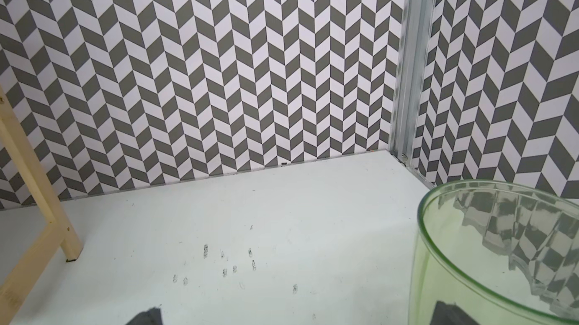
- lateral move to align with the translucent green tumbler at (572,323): Right 0.094 m
